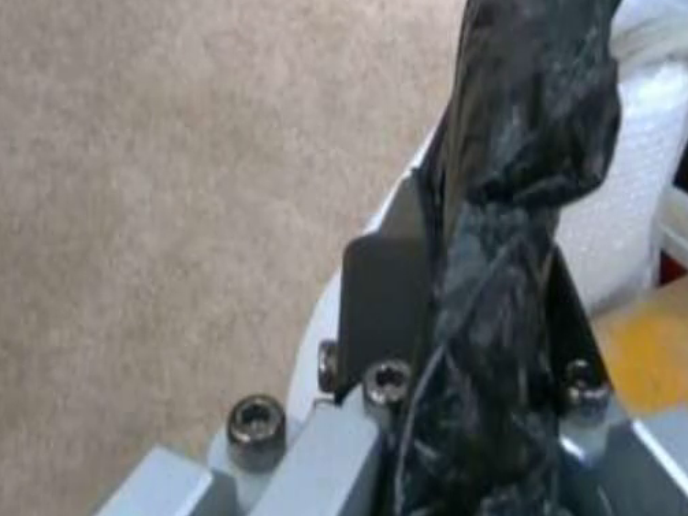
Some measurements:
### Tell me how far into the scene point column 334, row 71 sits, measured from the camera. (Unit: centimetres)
65.1

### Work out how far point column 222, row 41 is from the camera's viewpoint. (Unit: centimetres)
64.3

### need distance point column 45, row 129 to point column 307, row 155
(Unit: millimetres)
215

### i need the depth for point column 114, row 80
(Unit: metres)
0.598

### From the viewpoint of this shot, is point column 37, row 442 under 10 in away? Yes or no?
No

